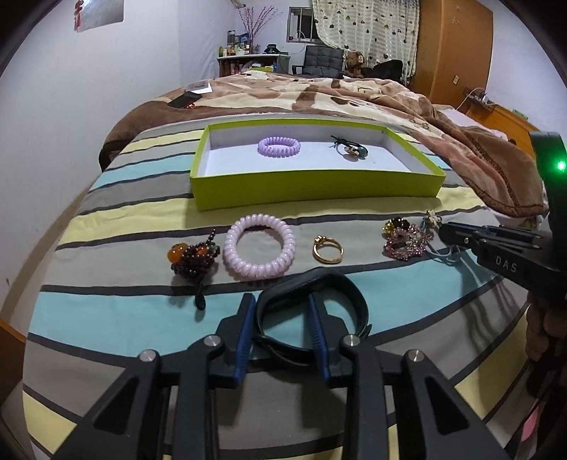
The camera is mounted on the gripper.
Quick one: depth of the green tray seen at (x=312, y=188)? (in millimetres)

183 millimetres

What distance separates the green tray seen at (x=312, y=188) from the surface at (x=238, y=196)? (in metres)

0.063 metres

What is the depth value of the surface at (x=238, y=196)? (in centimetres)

17.6 centimetres

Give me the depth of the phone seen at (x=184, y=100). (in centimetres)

66.4 centimetres

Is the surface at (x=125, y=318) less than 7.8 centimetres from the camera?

nope

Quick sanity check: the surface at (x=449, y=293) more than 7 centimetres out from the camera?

yep

